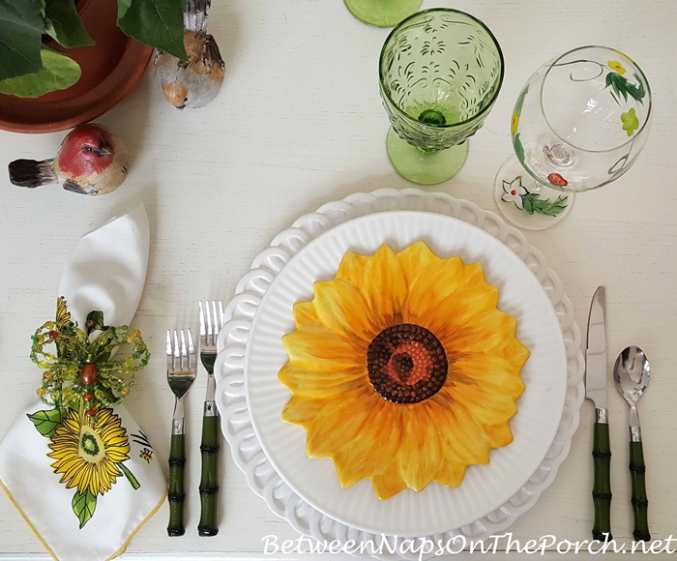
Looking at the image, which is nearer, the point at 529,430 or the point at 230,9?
the point at 529,430

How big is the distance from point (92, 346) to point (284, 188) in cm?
28

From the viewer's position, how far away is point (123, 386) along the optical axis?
60 centimetres

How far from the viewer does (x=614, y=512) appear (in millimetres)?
625

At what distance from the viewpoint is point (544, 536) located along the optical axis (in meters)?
0.63

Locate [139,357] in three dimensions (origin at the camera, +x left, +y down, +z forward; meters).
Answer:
(0.23, 0.09, 0.65)

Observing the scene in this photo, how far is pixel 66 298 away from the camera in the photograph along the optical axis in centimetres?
64

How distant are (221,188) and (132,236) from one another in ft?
0.39

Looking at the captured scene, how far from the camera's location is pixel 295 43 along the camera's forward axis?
71cm

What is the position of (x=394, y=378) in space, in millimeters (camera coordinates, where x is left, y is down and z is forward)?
(-57, 101, 582)

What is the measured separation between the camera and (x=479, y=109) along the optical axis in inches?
24.1

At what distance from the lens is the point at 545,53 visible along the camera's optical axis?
0.71 m

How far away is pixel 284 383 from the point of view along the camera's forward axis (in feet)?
1.90

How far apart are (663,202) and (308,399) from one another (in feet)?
1.59

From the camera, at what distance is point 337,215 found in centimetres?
64

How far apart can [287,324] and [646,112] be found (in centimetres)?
42

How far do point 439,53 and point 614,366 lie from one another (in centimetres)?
40

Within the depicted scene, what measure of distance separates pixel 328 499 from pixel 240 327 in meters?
0.20

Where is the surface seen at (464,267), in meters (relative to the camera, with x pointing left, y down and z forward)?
(-0.13, -0.01, 0.59)
